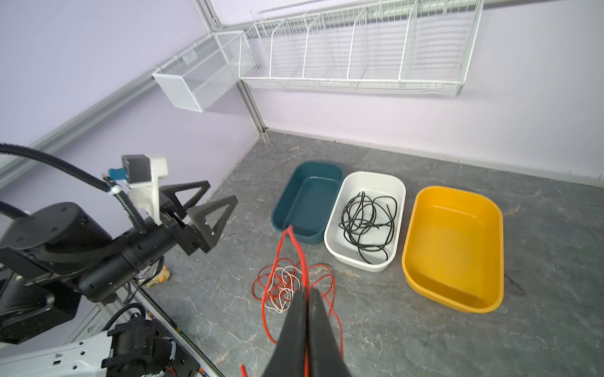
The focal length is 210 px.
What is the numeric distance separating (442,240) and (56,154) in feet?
3.053

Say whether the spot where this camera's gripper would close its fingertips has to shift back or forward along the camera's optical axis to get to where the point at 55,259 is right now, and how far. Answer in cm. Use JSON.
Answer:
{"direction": "forward", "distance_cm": 12.0}

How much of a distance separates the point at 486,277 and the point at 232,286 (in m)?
0.581

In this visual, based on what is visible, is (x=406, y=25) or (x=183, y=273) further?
(x=183, y=273)

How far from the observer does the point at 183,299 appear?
22.84 inches

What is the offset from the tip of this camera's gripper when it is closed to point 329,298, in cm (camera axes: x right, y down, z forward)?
(5.7, 20.4, 39.4)

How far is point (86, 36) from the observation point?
49.8cm

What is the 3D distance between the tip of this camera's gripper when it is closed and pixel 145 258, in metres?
0.281

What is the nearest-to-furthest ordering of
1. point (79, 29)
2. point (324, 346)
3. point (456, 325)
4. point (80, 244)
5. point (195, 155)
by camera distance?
point (324, 346) < point (80, 244) < point (456, 325) < point (79, 29) < point (195, 155)

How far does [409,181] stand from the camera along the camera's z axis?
62.4 cm

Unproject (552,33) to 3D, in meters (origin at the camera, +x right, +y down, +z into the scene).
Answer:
(0.460, -0.257, 0.392)

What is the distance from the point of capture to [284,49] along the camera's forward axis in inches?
26.64

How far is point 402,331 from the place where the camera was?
41.9 centimetres

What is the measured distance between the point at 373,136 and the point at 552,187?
46.1 centimetres

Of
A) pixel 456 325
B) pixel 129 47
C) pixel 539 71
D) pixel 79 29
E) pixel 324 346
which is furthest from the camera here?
pixel 129 47

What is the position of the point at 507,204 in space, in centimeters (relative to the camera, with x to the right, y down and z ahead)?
(49.2, 5.3, 51.4)

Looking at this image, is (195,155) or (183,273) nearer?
(183,273)

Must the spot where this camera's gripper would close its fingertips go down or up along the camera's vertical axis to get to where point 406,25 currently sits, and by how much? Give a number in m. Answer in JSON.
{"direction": "up", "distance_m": 0.388}

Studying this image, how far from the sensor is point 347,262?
1.638 feet

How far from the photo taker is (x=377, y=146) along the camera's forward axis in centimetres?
74.5

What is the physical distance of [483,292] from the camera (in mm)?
415

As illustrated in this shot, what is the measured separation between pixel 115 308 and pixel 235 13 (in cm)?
91.1

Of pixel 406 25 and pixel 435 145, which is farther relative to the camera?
pixel 435 145

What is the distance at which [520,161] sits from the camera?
573 mm

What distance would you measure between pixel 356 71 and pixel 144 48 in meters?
0.606

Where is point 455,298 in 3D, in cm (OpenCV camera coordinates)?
(30.3, 22.1, 42.5)

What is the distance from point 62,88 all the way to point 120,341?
532 millimetres
